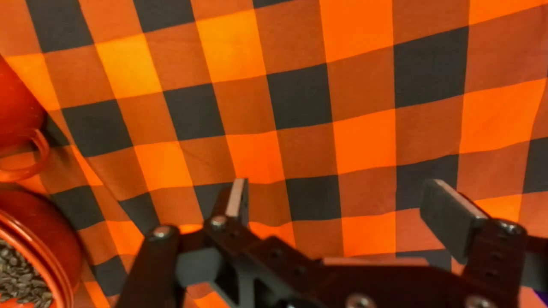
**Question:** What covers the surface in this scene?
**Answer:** An orange and black checkered cloth covers the surface.

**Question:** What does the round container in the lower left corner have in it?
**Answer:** Small, dark, bean-like pieces

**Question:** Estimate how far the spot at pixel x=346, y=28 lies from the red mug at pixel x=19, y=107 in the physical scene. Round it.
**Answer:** Around 24cm, point to point.

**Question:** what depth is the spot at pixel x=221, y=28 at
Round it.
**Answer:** About 19cm.

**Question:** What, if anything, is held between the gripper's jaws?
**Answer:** Nothing can be seen held between the open jaws.

